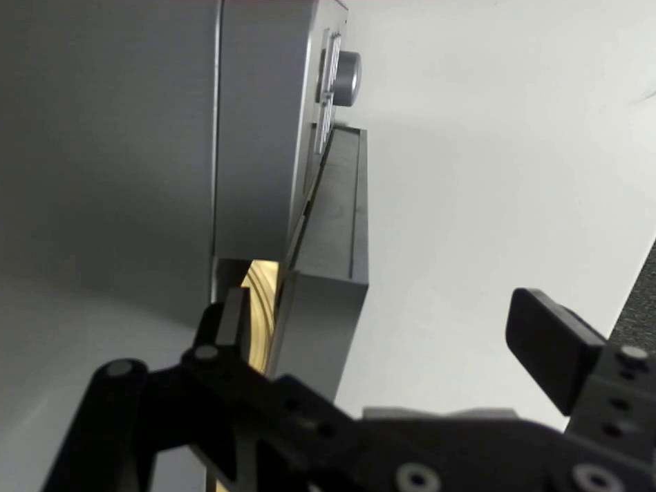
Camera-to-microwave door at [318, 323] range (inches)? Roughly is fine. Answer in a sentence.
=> In this image, the depth of the microwave door at [318, 323] is roughly 6 inches.
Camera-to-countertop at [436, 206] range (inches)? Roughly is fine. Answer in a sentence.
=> In this image, the depth of the countertop at [436, 206] is roughly 16 inches.
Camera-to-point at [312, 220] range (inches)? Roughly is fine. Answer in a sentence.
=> In this image, the depth of the point at [312, 220] is roughly 7 inches.
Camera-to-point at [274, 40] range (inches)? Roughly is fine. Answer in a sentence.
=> In this image, the depth of the point at [274, 40] is roughly 5 inches.
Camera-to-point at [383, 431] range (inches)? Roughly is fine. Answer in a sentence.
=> In this image, the depth of the point at [383, 431] is roughly 3 inches.
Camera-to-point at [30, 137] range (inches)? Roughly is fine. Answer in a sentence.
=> In this image, the depth of the point at [30, 137] is roughly 5 inches.
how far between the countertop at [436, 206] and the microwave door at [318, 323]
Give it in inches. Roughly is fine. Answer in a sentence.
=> distance from the countertop at [436, 206] to the microwave door at [318, 323] is roughly 11 inches
